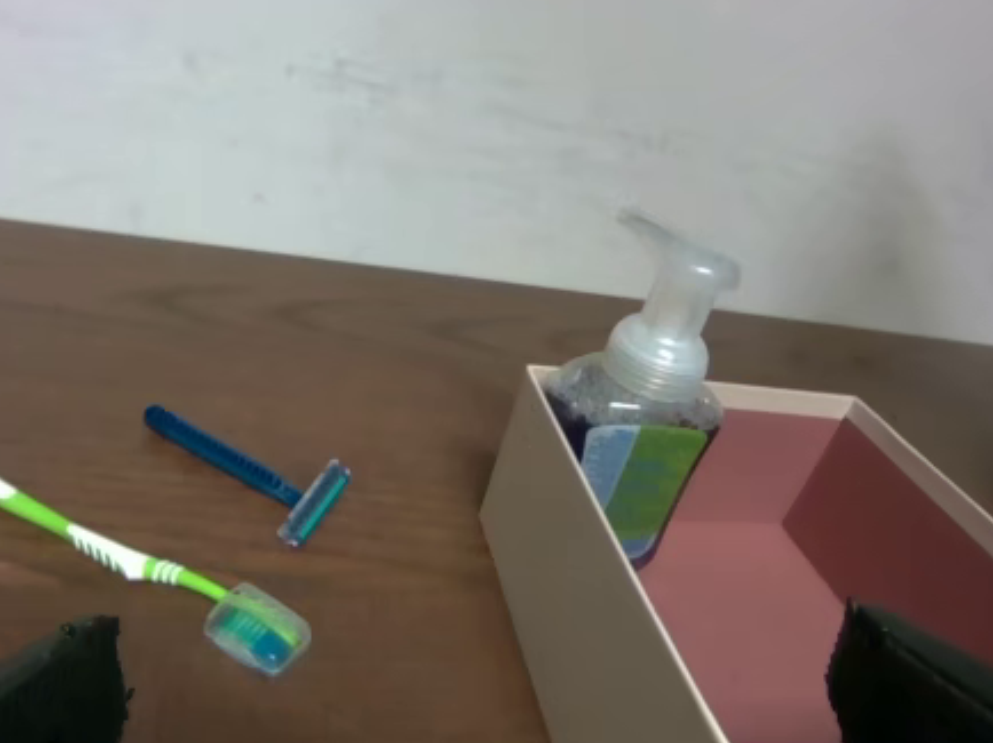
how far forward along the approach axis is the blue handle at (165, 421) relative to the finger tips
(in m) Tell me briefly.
Around 0.262 metres forward.
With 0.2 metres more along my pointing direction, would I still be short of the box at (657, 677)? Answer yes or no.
No
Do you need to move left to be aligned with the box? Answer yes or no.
No
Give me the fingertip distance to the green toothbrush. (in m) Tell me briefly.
About 0.216 metres from the green toothbrush.
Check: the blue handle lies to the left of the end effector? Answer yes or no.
Yes
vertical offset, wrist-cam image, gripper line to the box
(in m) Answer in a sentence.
Nudge it 0.108 metres down.
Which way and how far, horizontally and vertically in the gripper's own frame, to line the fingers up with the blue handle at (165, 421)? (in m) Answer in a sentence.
The gripper should go 0.153 metres left and 0.111 metres down.
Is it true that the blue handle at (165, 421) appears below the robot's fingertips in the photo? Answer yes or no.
No.
